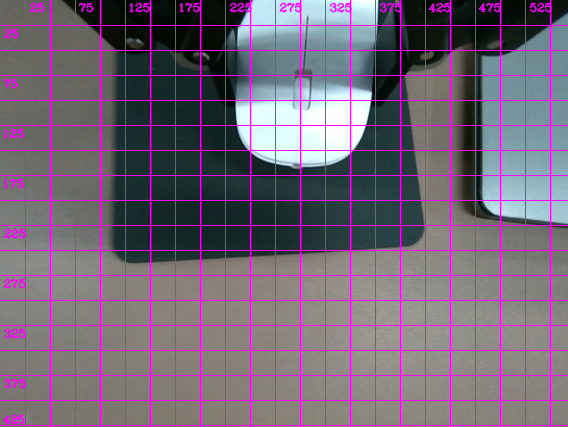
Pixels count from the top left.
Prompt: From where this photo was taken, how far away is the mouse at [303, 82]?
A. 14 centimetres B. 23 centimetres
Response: A

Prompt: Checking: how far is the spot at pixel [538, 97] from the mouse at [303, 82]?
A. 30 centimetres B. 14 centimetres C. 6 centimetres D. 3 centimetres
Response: B

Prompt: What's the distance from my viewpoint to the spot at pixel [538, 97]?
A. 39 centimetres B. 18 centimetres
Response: B

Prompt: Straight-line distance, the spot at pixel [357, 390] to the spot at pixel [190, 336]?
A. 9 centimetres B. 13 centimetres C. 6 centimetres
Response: A

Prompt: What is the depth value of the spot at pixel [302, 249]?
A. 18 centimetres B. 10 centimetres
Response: A

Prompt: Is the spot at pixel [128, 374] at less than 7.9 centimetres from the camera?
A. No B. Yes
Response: A

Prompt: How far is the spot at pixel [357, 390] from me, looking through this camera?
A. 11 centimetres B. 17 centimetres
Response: B

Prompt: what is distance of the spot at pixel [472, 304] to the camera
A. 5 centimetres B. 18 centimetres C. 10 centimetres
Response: B

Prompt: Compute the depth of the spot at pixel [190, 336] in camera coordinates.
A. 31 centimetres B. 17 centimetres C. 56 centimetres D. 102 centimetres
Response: B

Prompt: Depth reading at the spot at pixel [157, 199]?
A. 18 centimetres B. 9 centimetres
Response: A

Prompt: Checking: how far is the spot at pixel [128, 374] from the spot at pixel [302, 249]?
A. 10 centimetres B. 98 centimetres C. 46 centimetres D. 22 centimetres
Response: A

